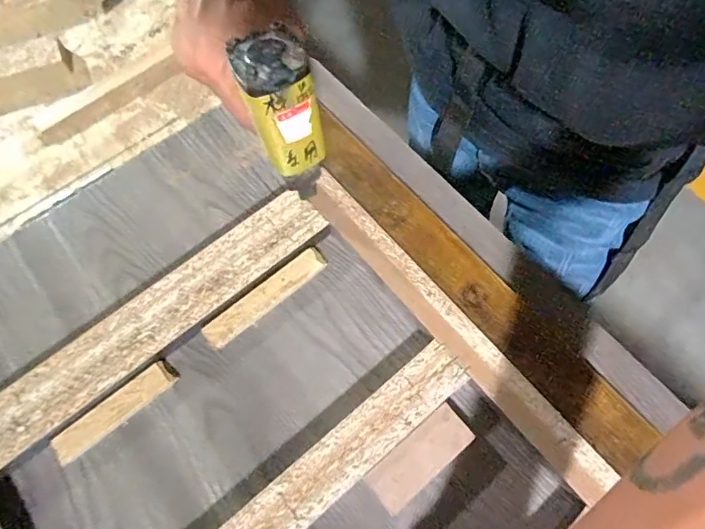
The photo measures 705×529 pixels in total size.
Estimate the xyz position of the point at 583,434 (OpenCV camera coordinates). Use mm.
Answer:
(166, 122, 333)

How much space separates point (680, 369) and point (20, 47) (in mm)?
1438

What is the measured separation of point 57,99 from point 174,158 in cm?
16.1

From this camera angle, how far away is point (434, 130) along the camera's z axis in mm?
549

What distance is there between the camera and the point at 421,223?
1.303 feet

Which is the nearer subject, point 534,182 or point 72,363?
point 72,363

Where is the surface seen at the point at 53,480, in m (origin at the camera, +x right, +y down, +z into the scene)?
(-0.215, 0.155, 0.333)

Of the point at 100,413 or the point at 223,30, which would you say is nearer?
the point at 223,30

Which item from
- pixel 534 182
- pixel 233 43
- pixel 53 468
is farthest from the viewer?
pixel 534 182

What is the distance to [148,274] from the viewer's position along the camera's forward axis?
391 millimetres

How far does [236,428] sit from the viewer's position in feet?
1.128

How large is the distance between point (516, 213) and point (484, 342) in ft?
0.778

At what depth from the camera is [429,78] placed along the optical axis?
20.10 inches

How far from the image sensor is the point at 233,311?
37.3 centimetres

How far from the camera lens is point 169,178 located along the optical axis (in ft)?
1.416

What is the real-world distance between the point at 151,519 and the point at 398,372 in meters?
0.201

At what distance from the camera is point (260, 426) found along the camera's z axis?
0.346 m

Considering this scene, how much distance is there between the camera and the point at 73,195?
43.6 cm

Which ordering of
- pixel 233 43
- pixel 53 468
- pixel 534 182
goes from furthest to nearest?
1. pixel 534 182
2. pixel 53 468
3. pixel 233 43

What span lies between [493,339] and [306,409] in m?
0.153

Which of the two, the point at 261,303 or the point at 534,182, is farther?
the point at 534,182

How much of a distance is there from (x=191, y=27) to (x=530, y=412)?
0.349 m

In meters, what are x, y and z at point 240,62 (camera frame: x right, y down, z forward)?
(-0.067, -0.121, 0.279)
